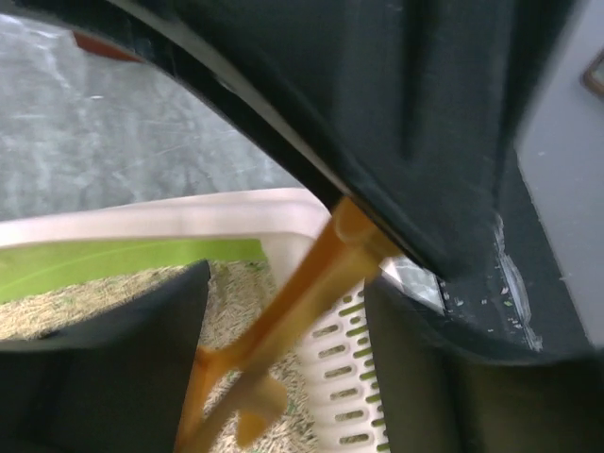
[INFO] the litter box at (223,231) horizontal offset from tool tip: 0.038 meters to the left
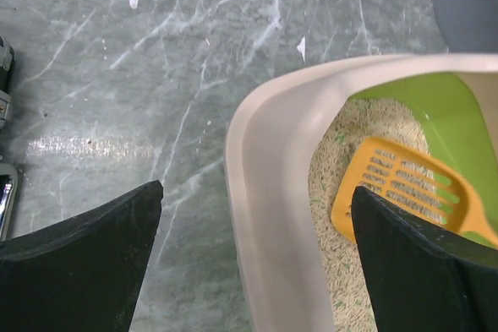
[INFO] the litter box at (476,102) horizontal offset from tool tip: 0.210 meters to the right
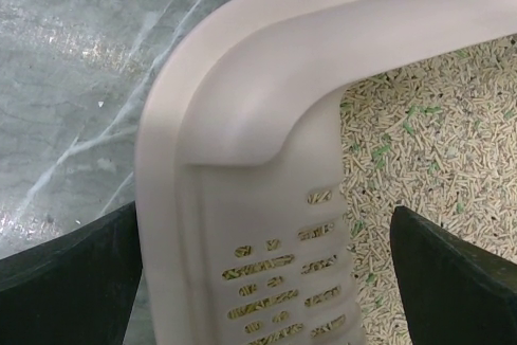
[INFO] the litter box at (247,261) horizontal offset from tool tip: 0.007 meters to the left
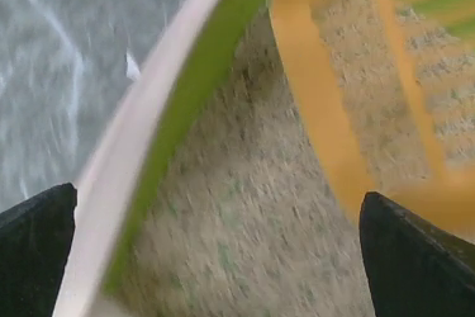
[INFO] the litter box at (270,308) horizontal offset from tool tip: 0.026 meters to the right
